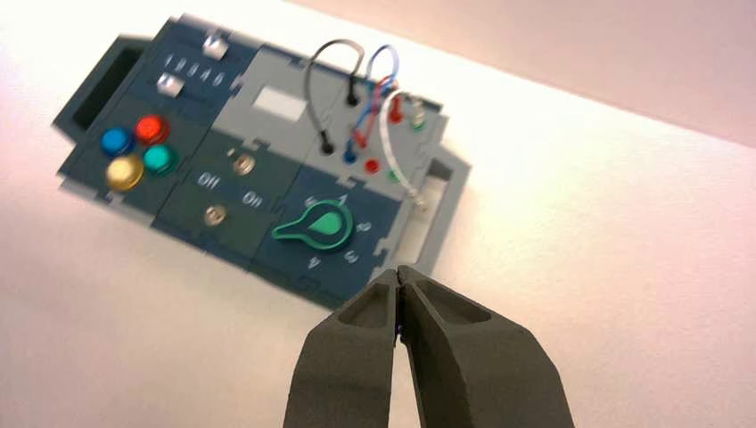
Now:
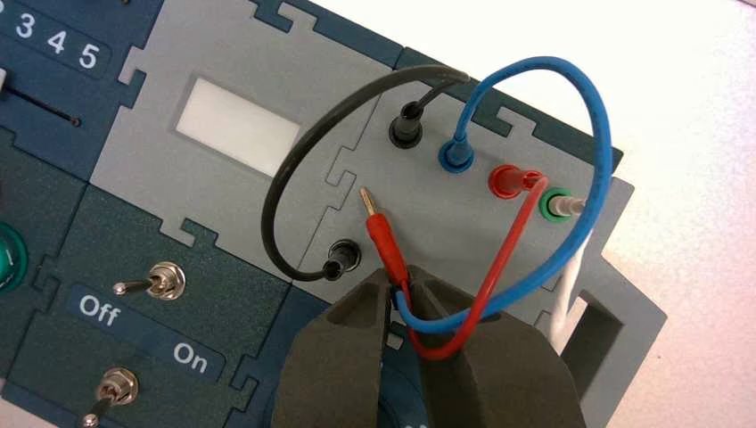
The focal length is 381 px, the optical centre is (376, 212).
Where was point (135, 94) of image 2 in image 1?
[236, 93]
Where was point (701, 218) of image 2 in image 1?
[518, 167]
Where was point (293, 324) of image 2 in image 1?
[303, 180]
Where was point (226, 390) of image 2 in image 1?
[269, 213]
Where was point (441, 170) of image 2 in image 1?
[369, 114]
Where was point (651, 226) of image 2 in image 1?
[493, 173]
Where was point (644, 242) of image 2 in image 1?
[491, 181]
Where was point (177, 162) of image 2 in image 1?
[253, 117]
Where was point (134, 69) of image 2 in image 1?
[237, 84]
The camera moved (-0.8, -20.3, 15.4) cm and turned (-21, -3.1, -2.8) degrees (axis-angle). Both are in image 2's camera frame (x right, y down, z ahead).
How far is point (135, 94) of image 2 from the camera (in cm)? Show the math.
Same point in image 1: (236, 93)
Lens distortion: small
Corrected for the turn = (236, 93) rotated by (21, 3.1, 2.8) degrees = (243, -93)
Shift in y = -93 - 94 = -187 px
Pixels from centre = -93 - 212 = -305 px
Depth = (focal length · move down - pixels from centre · move ahead) / shift = (381 · (-20.3) - (-305) · 15.4) / (-187) = (-7734.3 - (-4697)) / (-187) = -3037.3 / (-187) = 16.2 cm
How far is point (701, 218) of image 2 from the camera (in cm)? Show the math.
Same point in image 1: (518, 167)
Lens distortion: small
Corrected for the turn = (518, 167) rotated by (21, 3.1, 2.8) degrees = (567, 18)
Shift in y = 18 - 218 = -200 px
Pixels from centre = 18 - 212 = -194 px
Depth = (focal length · move down - pixels from centre · move ahead) / shift = (381 · (-20.3) - (-194) · 15.4) / (-200) = (-7734.3 - (-2987.6)) / (-200) = -4746.7 / (-200) = 23.7 cm
